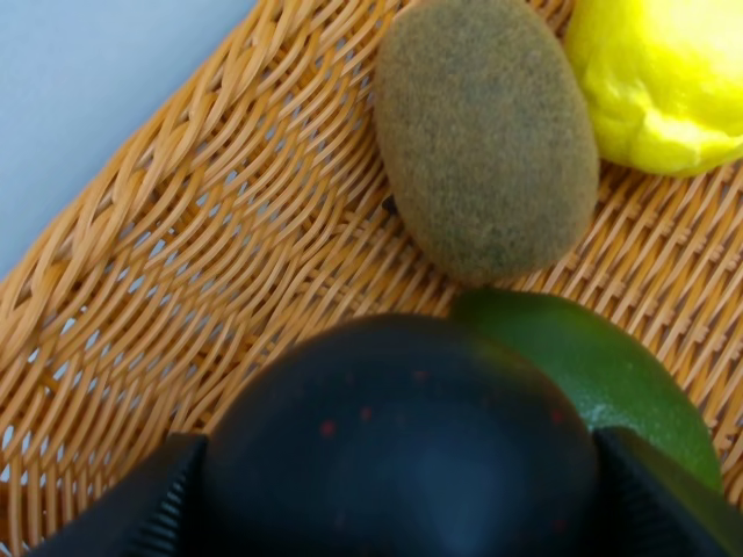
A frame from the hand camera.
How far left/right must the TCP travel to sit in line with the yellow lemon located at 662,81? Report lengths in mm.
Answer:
Something like 66 mm to the right.
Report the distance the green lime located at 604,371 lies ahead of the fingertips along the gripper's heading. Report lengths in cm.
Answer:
It's 2.1 cm.
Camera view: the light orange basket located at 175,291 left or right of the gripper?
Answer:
Left!
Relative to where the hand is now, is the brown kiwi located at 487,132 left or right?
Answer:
Looks like right.
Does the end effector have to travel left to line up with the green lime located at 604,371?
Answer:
No.
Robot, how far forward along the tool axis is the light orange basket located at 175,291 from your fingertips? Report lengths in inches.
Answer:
Something like 2.5 in.
